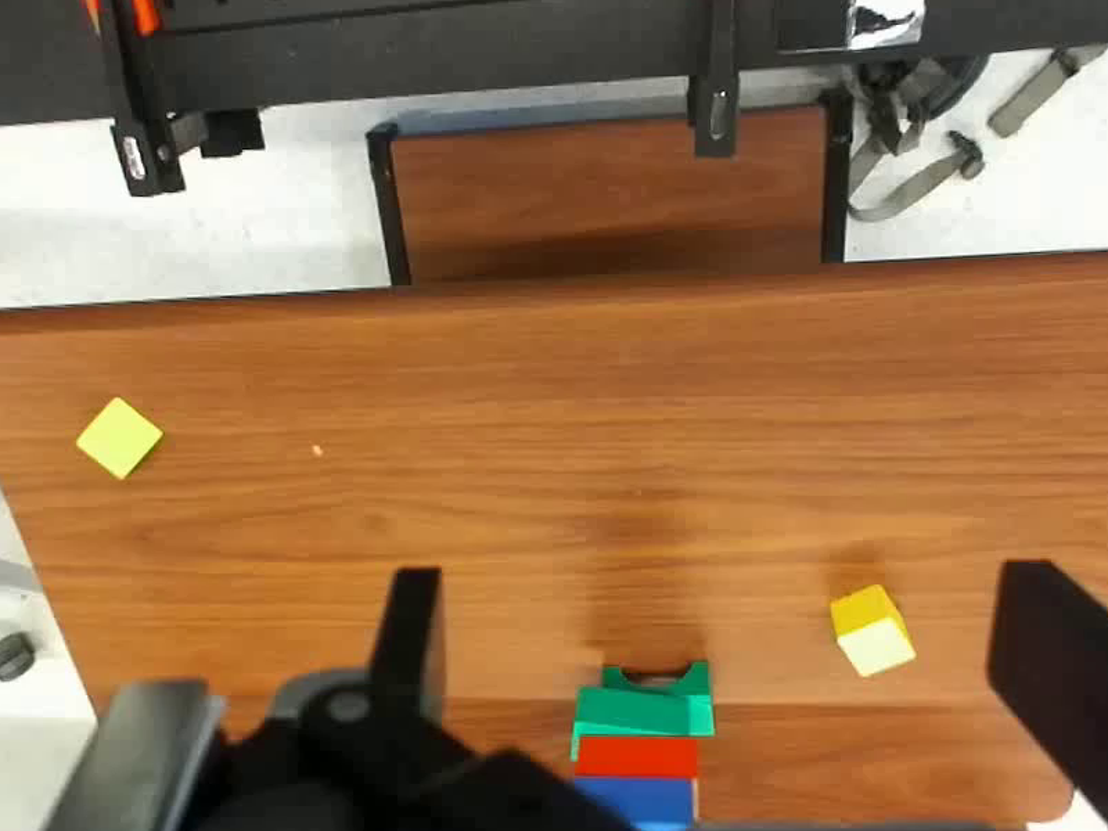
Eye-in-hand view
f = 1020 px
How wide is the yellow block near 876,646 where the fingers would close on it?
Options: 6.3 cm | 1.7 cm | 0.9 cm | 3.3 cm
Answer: 3.3 cm
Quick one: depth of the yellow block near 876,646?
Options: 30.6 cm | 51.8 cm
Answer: 51.8 cm
